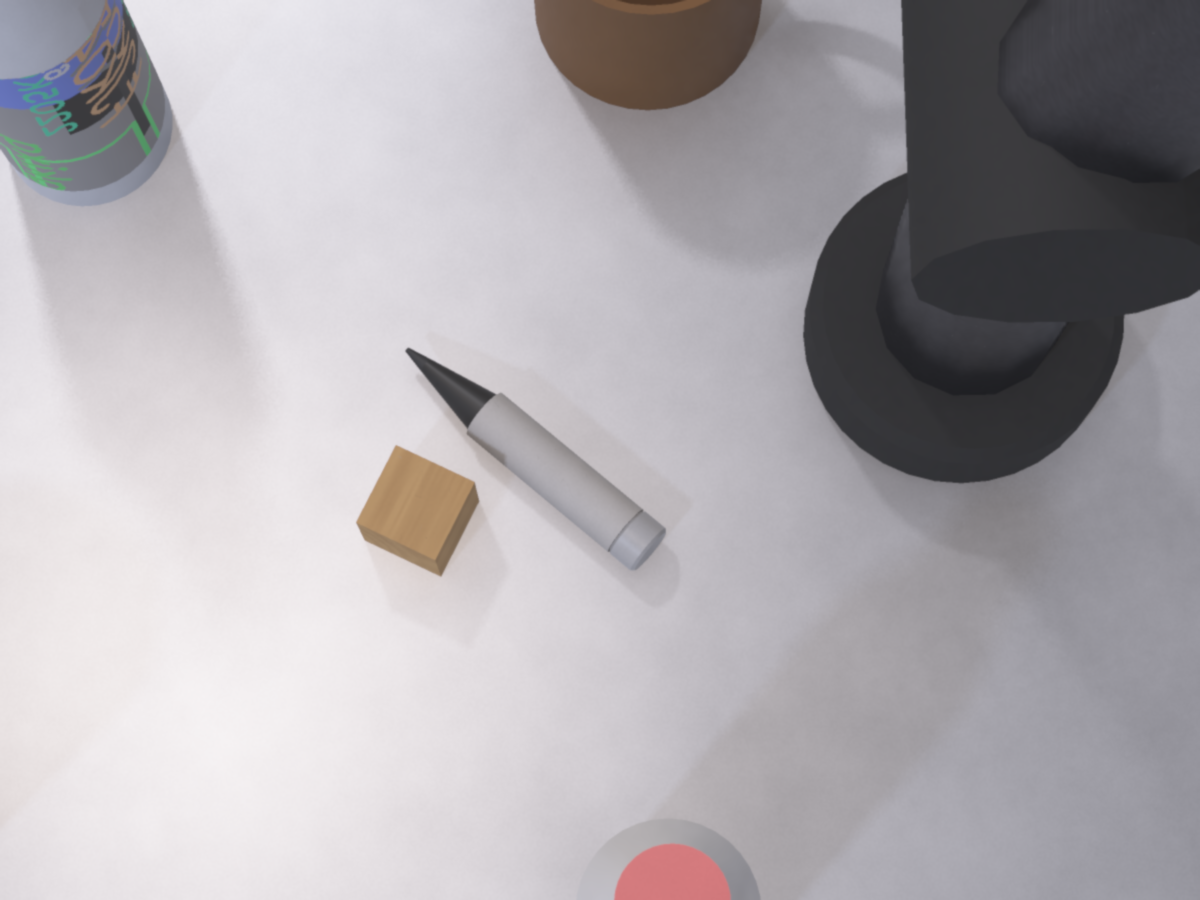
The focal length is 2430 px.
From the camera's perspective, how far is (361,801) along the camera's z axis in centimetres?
77.8

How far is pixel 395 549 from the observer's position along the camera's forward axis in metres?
0.79

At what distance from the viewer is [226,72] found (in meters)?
0.84

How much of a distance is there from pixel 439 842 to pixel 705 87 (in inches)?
10.57

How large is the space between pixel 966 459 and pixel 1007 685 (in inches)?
3.00

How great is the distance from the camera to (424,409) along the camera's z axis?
31.84 inches

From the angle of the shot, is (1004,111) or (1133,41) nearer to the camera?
(1133,41)

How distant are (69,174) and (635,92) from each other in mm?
190

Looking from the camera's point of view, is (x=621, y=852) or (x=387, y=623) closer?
(x=621, y=852)

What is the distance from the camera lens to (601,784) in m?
0.78

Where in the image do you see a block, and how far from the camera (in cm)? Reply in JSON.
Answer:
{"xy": [418, 510], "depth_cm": 77.2}

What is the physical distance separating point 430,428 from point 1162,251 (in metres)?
0.29

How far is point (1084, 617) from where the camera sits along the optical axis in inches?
31.14

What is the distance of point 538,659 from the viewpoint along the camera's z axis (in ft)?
2.59

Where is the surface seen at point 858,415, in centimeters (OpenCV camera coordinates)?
(8.2, -1.1, 77.5)

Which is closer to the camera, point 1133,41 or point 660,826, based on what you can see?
point 1133,41

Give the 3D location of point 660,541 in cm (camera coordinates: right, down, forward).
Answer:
(2.0, 3.0, 79.2)

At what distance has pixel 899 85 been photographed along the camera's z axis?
0.84 meters
